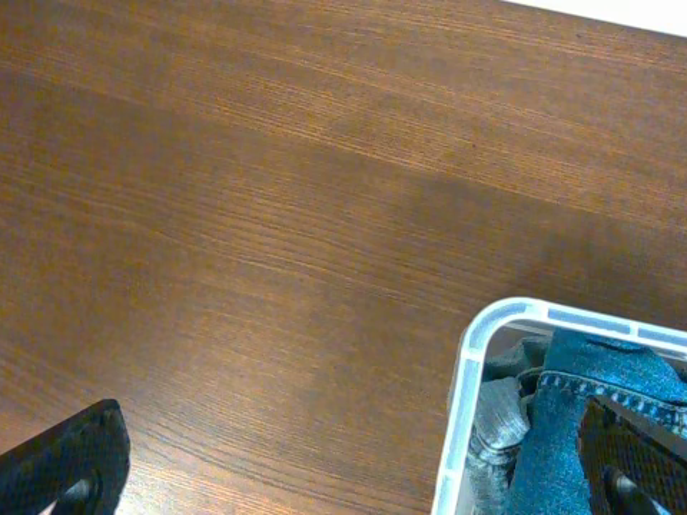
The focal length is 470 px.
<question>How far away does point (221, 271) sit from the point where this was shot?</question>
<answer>~37.8 cm</answer>
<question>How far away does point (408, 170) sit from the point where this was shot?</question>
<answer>~36.6 cm</answer>
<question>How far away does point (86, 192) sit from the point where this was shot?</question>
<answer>~39.5 cm</answer>
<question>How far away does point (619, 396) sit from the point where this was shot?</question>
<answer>~21.7 cm</answer>
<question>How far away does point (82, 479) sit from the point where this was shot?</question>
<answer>~8.1 cm</answer>
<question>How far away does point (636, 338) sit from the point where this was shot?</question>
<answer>~21.4 cm</answer>
